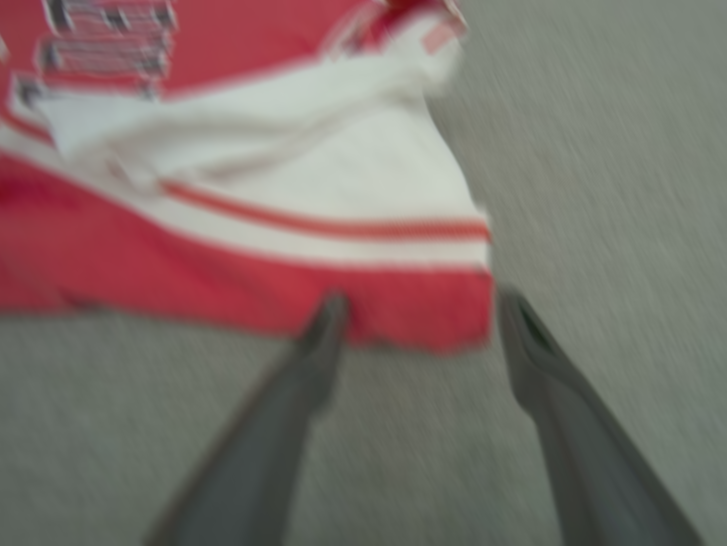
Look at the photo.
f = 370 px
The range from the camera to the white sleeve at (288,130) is 122 millimetres.
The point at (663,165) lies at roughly 153 millimetres from the camera.
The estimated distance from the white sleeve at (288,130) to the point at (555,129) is 119 millimetres.
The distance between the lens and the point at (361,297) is 110 millimetres.
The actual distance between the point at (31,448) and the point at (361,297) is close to 103 millimetres.
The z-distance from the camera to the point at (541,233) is 137 millimetres.
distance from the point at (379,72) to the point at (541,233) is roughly 83 millimetres
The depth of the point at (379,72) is 127 millimetres.
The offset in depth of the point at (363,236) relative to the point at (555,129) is -52 millimetres.
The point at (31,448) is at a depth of 112 millimetres.
